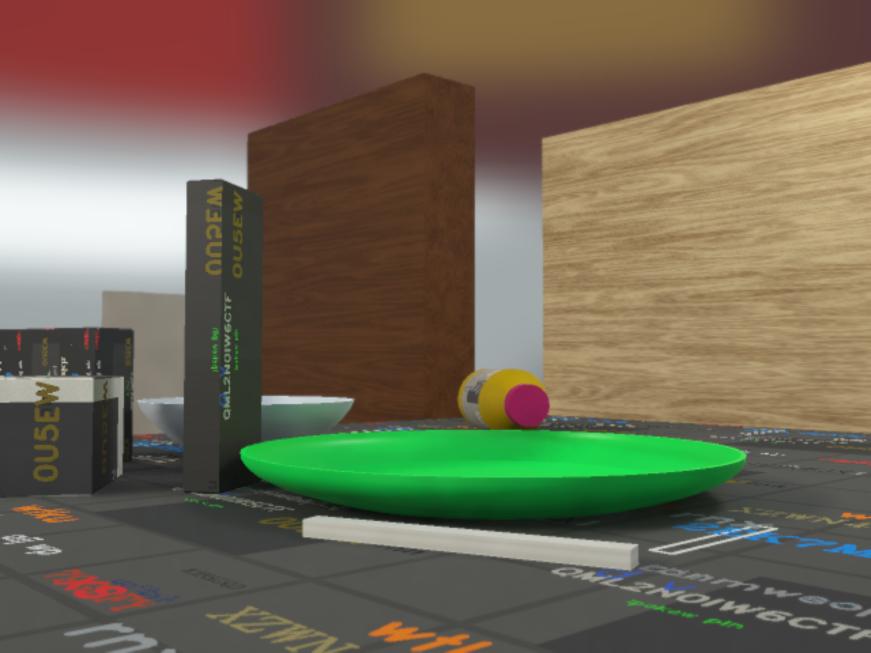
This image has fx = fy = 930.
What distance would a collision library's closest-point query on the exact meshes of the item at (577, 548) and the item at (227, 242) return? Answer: 0.10 m
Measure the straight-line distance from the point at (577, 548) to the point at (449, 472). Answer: 0.18 m
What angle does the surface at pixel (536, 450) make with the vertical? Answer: 62 deg
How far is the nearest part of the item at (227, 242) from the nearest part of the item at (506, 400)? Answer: 0.26 m
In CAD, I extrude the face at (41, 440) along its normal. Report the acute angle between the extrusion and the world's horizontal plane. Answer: 0 deg
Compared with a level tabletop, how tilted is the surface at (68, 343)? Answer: 90 deg
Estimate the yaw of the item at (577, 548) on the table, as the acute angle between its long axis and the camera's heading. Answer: 64 deg
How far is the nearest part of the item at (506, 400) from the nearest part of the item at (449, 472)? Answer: 0.15 m
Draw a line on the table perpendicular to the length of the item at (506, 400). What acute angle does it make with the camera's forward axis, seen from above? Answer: 79 deg
